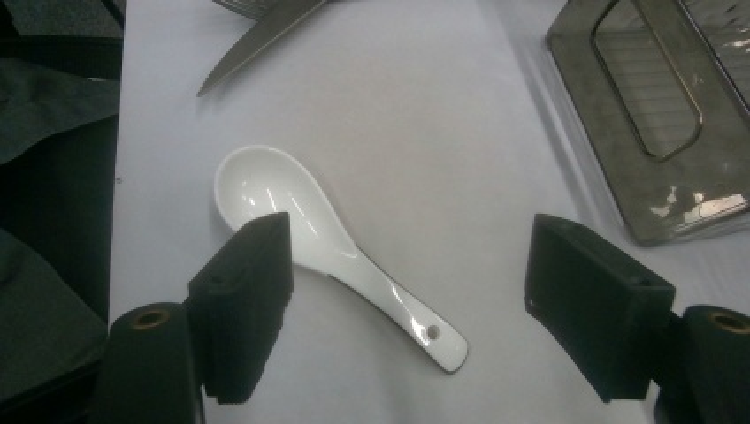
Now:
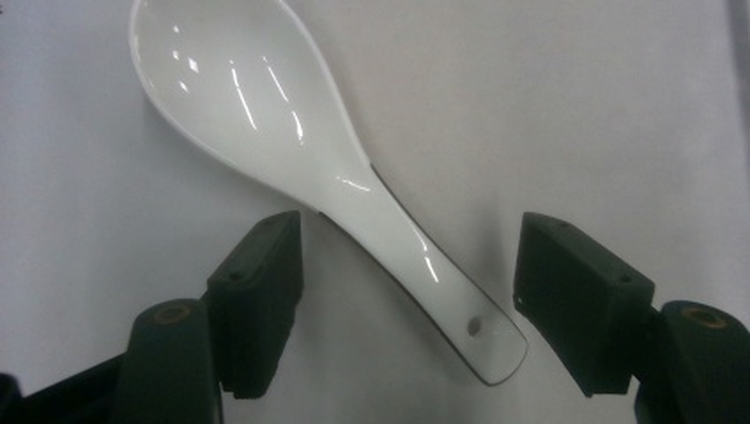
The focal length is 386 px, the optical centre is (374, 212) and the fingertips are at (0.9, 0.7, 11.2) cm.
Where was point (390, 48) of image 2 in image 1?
[357, 176]
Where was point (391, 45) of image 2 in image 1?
[358, 173]
